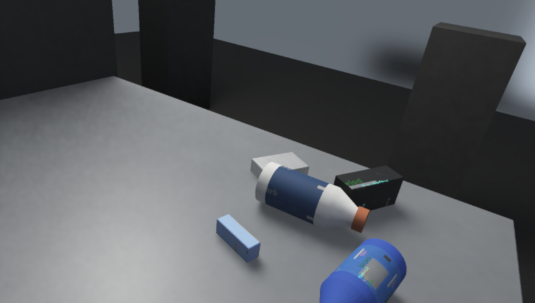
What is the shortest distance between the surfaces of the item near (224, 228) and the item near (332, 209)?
5.4 cm.

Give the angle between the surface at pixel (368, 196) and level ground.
90°.

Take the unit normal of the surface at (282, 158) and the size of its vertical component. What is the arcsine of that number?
90°.

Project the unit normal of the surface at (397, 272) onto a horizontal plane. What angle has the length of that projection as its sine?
54°.

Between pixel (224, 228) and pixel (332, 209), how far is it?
12.9 cm.

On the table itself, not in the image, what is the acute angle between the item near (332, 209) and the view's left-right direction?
28°.

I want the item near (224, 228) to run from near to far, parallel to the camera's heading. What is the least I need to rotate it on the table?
46°.

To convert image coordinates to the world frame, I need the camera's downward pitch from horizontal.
28°.

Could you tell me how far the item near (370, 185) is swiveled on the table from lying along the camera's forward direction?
58°.

